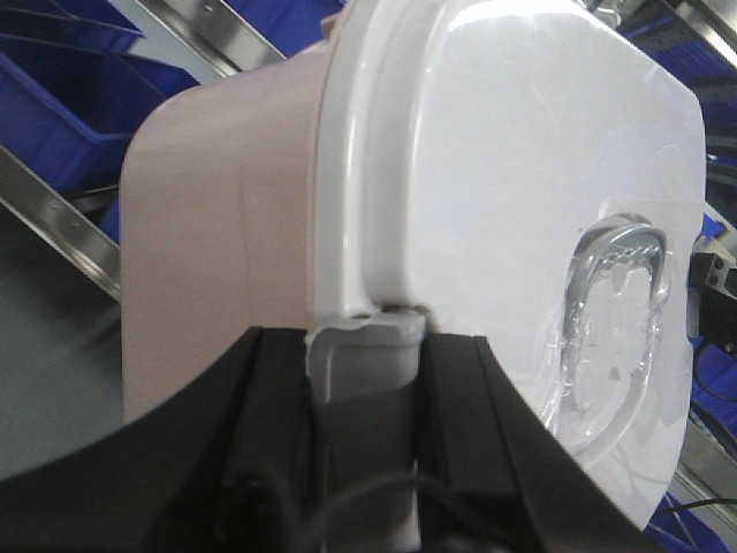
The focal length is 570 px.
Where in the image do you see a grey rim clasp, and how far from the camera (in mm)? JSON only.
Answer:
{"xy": [366, 358], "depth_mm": 103}

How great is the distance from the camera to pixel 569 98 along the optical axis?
0.513 feet

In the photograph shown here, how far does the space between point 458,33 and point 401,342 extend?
0.064 m

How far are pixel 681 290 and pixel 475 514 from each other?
0.248m

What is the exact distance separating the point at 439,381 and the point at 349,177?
44 millimetres

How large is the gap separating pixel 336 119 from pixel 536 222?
0.068 metres

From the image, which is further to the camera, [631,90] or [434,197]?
[631,90]

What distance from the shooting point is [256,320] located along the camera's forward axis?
133 millimetres

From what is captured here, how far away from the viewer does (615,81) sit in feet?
0.581

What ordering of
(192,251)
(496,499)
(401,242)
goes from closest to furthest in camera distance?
(496,499) < (401,242) < (192,251)

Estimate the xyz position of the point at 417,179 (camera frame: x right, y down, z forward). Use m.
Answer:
(0.012, -0.015, 0.116)

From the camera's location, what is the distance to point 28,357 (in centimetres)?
104.9

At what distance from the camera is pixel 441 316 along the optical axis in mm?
122

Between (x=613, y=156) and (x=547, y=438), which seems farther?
(x=613, y=156)

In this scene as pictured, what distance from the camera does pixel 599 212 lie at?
0.183m

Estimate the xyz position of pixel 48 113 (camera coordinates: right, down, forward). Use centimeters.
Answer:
(-55.9, -24.8, 103.5)

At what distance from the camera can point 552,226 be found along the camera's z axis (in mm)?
161

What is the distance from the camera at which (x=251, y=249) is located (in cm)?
13.1
